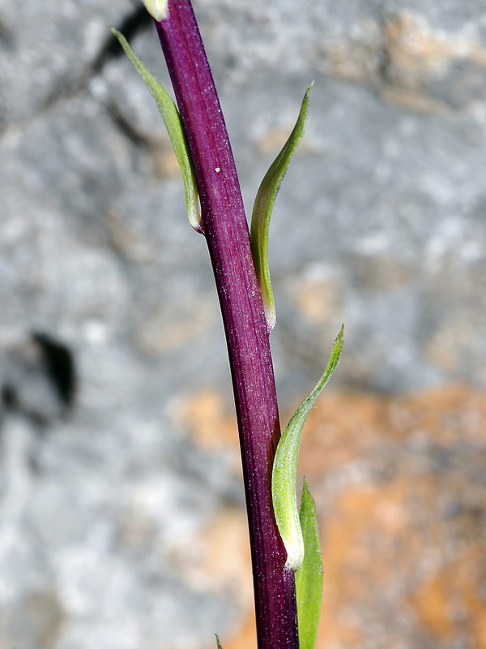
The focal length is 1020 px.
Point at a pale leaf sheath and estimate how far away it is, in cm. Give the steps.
Pixel: (291, 468)
Endpoints: (286, 565), (342, 327)
Span in pixels = √((342 - 286)² + (565 - 327)²) = 244 px
True span ≈ 2.5 cm
Depth = focal length · true span / span in pixels = 1020 · 2.5 / 244 = 10.5 cm
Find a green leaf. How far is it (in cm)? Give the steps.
Pixel: (267, 209)
Endpoints: (270, 328), (311, 85)
Span in pixels = √((311 - 270)² + (328 - 85)²) = 246 px
True span ≈ 2.5 cm
Depth = focal length · true span / span in pixels = 1020 · 2.5 / 246 = 10.4 cm
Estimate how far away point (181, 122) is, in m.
0.10
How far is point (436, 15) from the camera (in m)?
0.14
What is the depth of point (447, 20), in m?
0.14
